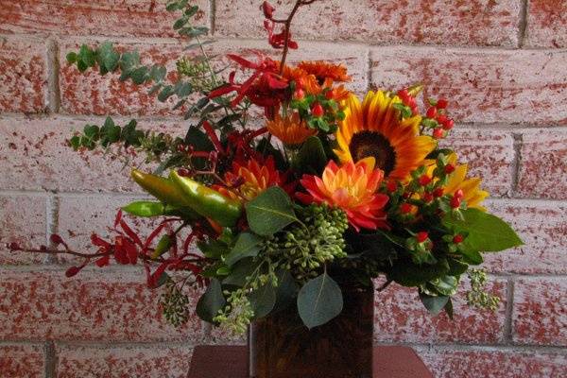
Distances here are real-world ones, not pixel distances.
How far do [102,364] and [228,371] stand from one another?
1.23 ft

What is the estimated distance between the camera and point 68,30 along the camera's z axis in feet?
3.30

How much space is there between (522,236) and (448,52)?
32cm

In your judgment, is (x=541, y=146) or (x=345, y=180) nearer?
(x=345, y=180)

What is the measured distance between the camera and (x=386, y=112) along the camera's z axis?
0.61 meters

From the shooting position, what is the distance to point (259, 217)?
1.75 feet

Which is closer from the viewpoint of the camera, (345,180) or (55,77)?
(345,180)

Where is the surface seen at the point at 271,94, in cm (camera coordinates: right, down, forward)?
(-1, -9, 61)

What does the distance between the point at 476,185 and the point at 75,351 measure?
73cm

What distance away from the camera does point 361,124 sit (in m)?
0.61

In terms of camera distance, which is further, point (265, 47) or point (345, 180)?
point (265, 47)

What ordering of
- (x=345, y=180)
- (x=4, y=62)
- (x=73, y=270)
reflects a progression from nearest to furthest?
(x=345, y=180) → (x=73, y=270) → (x=4, y=62)

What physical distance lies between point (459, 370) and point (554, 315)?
18 centimetres

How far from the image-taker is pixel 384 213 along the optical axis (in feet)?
1.89

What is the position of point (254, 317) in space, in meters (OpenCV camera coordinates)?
(-0.03, 0.11, 0.56)

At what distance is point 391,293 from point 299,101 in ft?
1.86

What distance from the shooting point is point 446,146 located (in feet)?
3.41

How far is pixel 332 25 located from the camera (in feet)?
3.37

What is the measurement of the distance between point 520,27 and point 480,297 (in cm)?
60

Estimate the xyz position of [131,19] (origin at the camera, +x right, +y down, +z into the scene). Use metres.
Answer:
(-0.24, -0.27, 1.01)

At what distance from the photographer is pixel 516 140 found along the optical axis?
1.04m

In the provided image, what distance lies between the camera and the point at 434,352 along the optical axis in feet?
3.46

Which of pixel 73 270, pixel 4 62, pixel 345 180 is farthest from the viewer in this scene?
pixel 4 62
